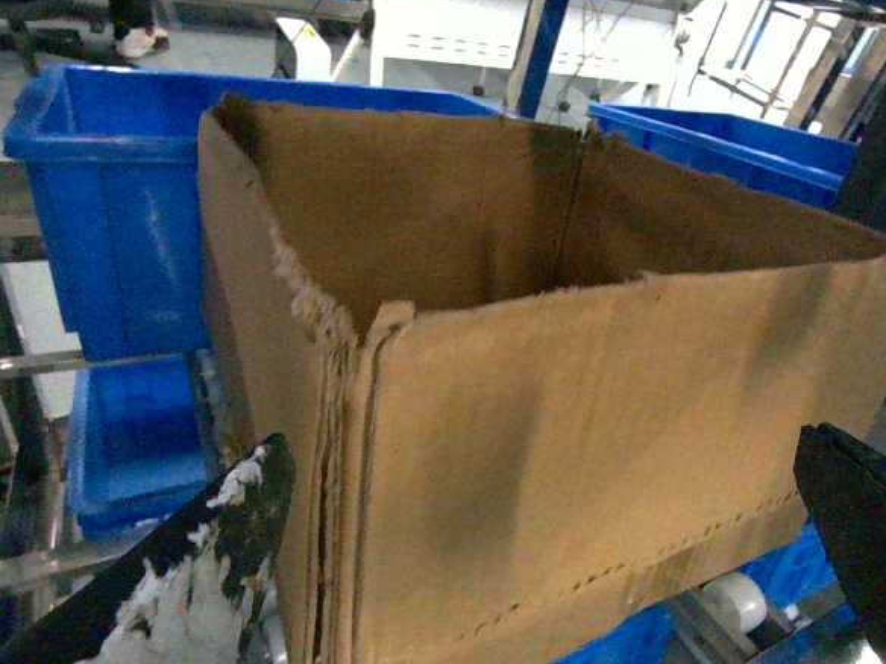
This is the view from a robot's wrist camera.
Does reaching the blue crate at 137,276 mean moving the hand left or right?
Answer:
That's left.
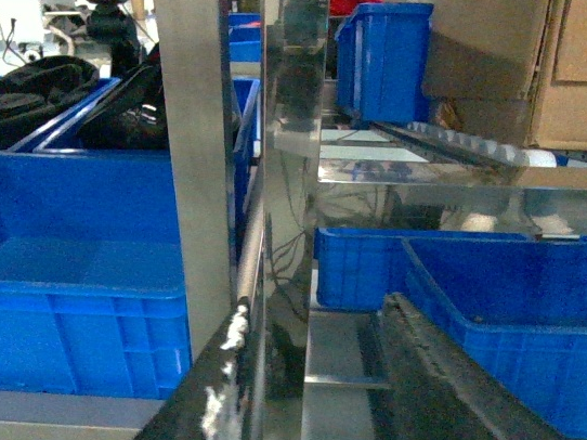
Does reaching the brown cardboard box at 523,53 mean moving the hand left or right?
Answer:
That's right.
